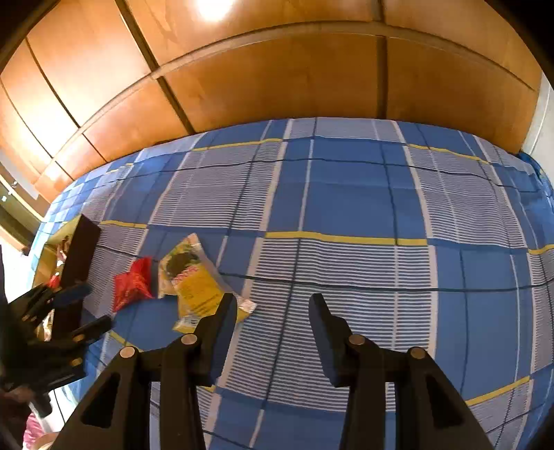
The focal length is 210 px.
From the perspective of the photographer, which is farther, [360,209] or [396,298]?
[360,209]

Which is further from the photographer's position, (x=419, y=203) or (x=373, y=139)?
(x=373, y=139)

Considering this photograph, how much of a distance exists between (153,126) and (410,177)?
50.8 centimetres

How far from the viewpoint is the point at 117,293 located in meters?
0.20

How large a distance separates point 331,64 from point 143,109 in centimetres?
39.0

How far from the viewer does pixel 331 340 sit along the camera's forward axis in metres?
0.08

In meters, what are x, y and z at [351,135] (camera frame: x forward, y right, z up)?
(0.259, 0.111, 0.150)

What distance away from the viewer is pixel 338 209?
0.21 meters

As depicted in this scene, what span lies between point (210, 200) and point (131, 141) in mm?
400

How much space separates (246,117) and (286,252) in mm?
292

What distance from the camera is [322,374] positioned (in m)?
0.14

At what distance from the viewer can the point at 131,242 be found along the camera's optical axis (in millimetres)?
258

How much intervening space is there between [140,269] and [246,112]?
316 millimetres

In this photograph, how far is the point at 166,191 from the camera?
0.29 meters

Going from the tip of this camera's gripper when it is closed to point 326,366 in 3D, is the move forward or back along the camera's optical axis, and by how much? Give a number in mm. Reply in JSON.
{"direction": "back", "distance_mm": 58}

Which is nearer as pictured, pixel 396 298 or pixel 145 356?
pixel 145 356

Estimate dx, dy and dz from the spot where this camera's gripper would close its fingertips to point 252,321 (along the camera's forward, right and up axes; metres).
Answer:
(0.043, -0.018, -0.032)

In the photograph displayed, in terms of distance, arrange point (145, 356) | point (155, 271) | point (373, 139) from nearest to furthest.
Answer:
point (145, 356) → point (155, 271) → point (373, 139)

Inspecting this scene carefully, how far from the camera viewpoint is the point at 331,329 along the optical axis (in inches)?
3.26

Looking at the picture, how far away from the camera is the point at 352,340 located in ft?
0.24

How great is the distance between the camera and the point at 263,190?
0.24 metres

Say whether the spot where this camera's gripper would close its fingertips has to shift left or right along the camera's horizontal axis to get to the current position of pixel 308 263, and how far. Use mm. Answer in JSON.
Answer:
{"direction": "right", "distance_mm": 31}

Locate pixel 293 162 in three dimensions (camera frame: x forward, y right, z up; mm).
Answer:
(253, 26, 99)

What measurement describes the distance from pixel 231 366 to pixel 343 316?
0.10 meters

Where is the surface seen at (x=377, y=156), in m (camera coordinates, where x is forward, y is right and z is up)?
(0.230, 0.131, 0.107)

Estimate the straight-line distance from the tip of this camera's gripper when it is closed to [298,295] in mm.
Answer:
51

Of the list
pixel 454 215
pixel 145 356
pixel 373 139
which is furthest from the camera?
pixel 373 139
